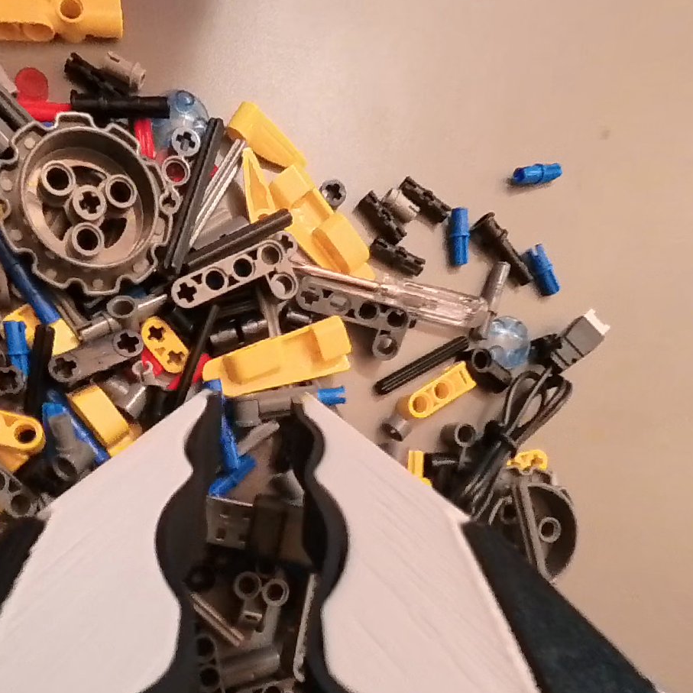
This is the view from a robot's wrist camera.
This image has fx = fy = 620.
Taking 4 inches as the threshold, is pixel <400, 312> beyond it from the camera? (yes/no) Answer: yes
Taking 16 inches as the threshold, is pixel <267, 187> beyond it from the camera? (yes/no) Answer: no
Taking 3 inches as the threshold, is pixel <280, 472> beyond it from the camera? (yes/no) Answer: yes
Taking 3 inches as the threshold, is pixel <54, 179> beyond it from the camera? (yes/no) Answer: yes
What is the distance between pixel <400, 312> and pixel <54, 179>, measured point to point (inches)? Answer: 3.7
